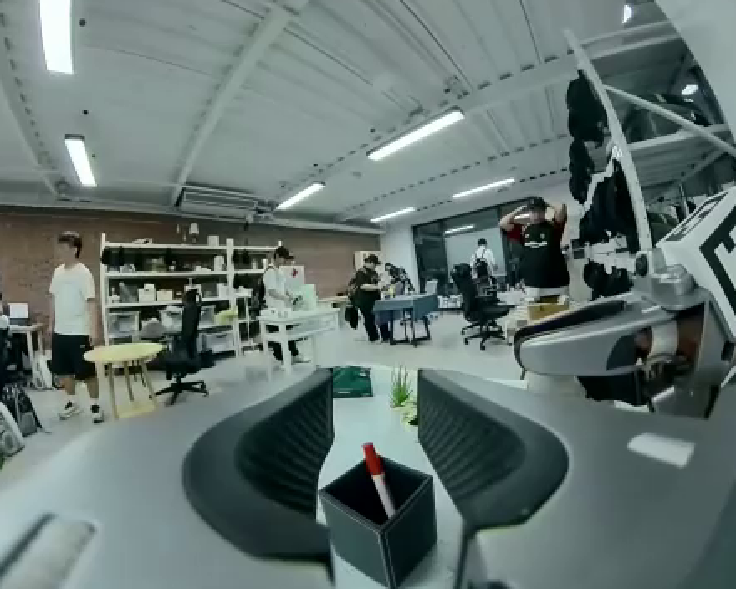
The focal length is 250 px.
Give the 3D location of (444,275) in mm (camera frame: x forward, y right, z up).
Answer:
(4694, 1457, 349)

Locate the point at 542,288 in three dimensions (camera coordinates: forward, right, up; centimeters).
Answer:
(191.2, 149.8, 0.7)

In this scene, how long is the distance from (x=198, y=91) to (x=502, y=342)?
4400 millimetres

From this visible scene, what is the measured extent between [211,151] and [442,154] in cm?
318.1

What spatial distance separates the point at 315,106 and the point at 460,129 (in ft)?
5.972

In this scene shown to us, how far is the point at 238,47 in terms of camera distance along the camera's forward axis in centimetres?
119.0

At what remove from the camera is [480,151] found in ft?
10.375

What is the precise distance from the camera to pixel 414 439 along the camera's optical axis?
49.1cm

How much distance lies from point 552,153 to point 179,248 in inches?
240.33

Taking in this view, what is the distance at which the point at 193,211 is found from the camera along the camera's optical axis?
12.110 ft

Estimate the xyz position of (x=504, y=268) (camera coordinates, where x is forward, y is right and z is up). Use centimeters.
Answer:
(421.5, 247.4, 41.6)

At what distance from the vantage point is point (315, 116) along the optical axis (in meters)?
2.201

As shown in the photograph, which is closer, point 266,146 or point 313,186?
point 266,146

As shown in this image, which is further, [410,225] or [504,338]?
[410,225]

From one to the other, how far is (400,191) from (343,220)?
131.8cm

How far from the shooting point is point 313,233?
16.583 feet

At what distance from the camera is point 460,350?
319.0 centimetres

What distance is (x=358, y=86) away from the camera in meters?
1.826

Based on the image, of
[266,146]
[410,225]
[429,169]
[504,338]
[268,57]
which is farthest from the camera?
[410,225]

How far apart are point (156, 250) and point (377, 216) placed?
383.0cm

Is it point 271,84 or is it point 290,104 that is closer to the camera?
point 271,84

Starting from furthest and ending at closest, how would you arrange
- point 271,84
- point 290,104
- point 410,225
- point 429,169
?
point 410,225, point 429,169, point 290,104, point 271,84

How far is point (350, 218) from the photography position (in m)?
4.937
